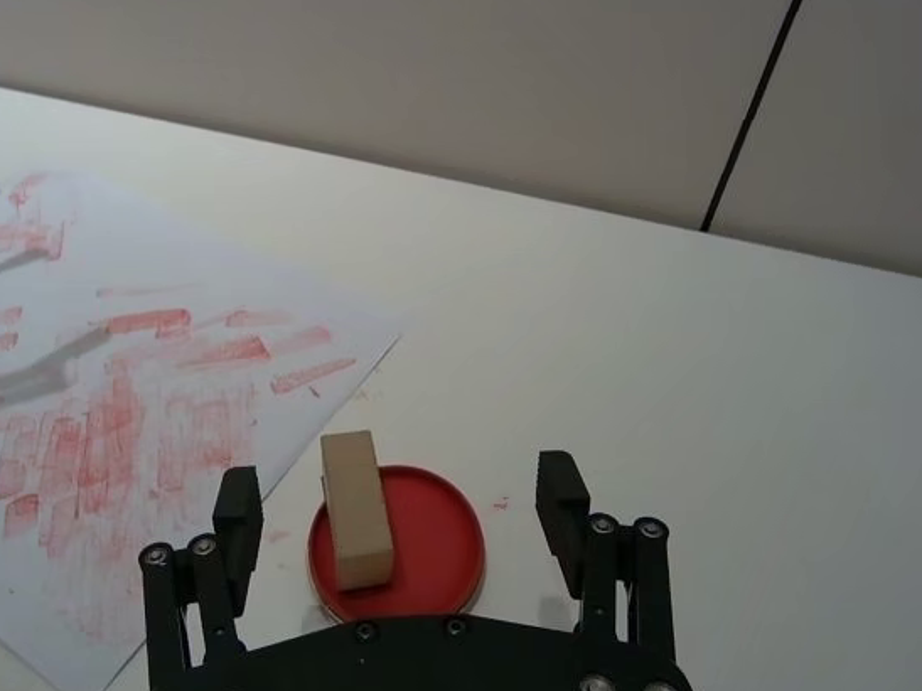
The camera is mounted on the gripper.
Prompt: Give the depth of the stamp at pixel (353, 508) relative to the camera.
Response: I'd say 8.4 inches.

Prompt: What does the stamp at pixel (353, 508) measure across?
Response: Close to 0.7 inches.

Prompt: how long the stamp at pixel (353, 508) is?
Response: Roughly 2.0 inches.

